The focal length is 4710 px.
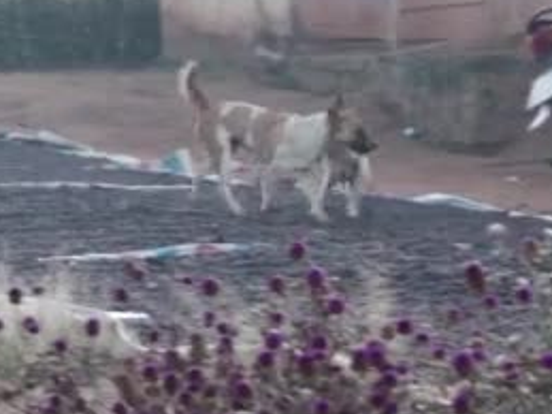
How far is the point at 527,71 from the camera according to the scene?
3130 centimetres

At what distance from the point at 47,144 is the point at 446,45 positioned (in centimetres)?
436

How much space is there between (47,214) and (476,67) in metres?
10.6

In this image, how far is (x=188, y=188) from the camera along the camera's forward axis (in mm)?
24506

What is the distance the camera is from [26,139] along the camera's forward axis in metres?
32.2

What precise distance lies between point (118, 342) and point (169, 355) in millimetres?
1650

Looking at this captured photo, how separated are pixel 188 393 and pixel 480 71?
2163 centimetres

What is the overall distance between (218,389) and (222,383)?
0.05 metres

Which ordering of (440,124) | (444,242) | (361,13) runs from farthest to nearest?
(361,13) > (440,124) > (444,242)

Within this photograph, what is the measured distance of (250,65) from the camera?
128 ft

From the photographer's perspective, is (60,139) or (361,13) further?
(361,13)

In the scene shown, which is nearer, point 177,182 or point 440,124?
point 177,182

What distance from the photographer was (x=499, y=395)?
9.58 m

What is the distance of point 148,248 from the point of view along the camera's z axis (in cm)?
1818

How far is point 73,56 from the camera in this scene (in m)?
44.6

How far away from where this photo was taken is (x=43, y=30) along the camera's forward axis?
146ft

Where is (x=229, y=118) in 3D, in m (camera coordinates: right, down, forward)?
(-0.21, -0.40, 21.49)

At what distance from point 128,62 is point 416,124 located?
40.7ft

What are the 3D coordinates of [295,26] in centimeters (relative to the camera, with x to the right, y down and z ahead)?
(16, -146, 3820)

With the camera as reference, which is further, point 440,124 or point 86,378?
point 440,124

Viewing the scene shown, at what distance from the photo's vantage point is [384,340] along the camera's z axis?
10.2m

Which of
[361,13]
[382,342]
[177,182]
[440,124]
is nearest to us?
[382,342]

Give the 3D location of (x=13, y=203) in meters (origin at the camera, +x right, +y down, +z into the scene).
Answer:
(-1.24, -0.01, 22.26)
